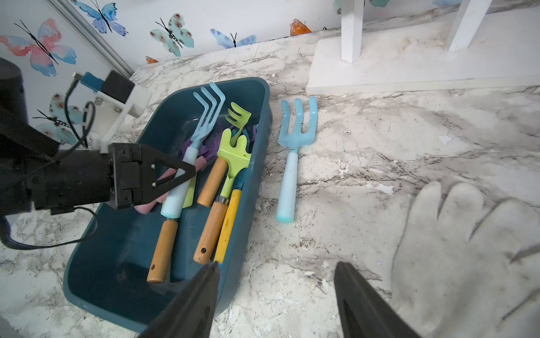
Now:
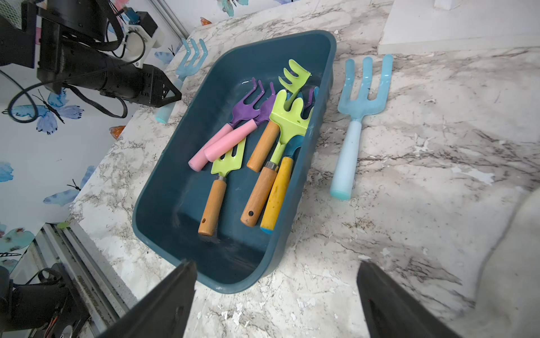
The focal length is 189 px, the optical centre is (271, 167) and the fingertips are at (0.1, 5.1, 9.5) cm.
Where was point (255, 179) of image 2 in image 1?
[207, 214]
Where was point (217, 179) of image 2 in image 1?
[167, 219]
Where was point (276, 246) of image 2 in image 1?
[227, 278]
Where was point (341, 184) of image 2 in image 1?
[284, 210]
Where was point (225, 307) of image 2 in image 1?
out of view
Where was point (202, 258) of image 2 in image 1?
[154, 309]
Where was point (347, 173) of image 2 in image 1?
[288, 198]
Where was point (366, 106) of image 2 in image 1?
[300, 138]
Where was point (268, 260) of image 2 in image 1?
[220, 294]
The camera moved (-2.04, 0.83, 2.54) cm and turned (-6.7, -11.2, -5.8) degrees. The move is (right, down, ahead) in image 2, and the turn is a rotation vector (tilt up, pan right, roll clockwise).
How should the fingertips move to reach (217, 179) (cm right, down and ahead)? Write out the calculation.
Match in image 1: (167, 219)
Lens distortion: small
Corrected for the turn = (167, 219) rotated by (6.7, 11.2, 5.8) degrees = (209, 185)
Shift in x = 209 - 217 = -8 px, too small to triangulate
Depth by eye ≈ 31.5 cm
Right of the camera ≈ -9.0 cm
Down from the camera ≈ 1.8 cm
From the fingertips = (right, down, depth) - fingertips = (-9.0, 1.8, 31.5) - (0.1, 5.1, 9.5) = (-9.1, -3.3, 22.0) cm
If I closed now, would that point be between the fingertips? no
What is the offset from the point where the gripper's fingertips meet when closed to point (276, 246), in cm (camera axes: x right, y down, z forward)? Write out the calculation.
Match in image 1: (227, 278)
Lens distortion: small
Corrected for the turn = (227, 278) rotated by (6.7, 11.2, 5.8) degrees = (257, 245)
Shift in x = 257 - 276 = -19 px
Pixels from centre = 257 - 271 = -14 px
Depth = (focal length * move right - pixels from centre * move ahead) / shift = (189 * (-2.04) - (-14) * 2.54) / (-19) = (-385.56 - (-35.56)) / (-19) = -350 / (-19) = 18.4 cm
Right of the camera ≈ 0.6 cm
Down from the camera ≈ 7.1 cm
From the fingertips = (right, down, depth) - fingertips = (0.6, 7.1, 18.4) - (0.1, 5.1, 9.5) = (0.5, 2.0, 8.9) cm
If I closed now, would that point be between the fingertips? no
